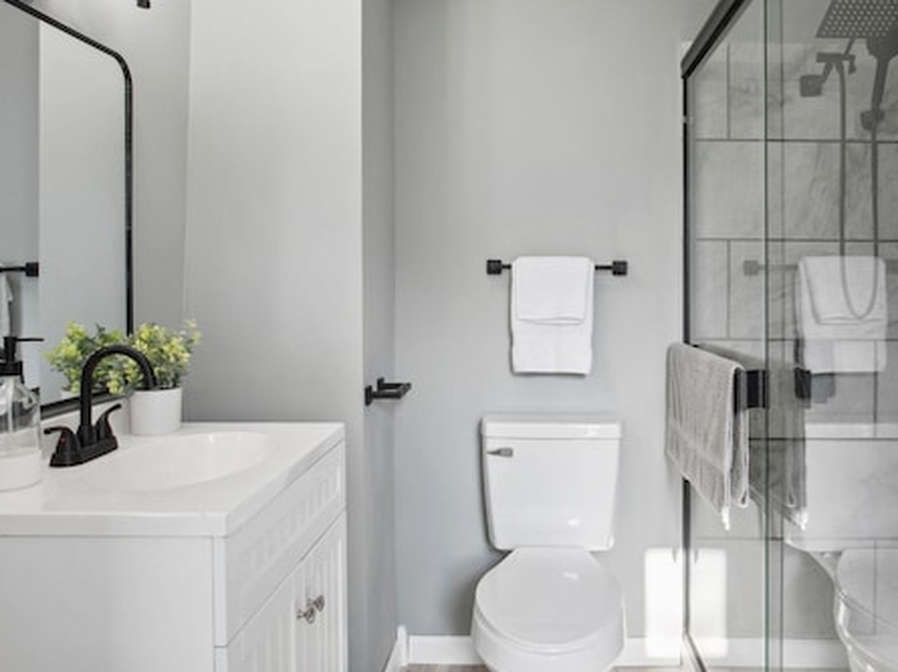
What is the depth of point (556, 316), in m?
2.160
